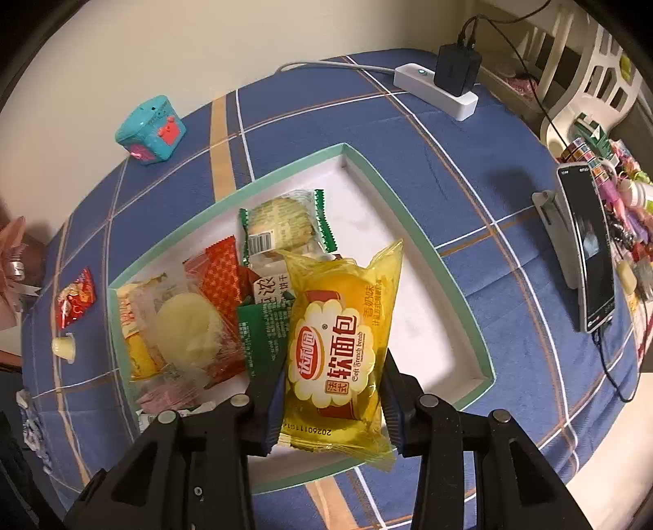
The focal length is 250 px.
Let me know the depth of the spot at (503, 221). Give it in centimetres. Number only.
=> 19.2
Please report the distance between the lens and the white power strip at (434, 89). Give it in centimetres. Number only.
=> 22.0
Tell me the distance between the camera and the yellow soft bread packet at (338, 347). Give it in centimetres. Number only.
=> 9.1
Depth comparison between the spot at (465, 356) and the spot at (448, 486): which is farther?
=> spot at (465, 356)
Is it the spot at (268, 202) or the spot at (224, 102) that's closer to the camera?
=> spot at (268, 202)
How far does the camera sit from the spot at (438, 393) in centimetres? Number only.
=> 16.2
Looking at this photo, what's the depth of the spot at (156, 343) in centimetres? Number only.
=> 16.4
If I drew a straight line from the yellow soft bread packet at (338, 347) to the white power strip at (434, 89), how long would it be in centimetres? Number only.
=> 32.3
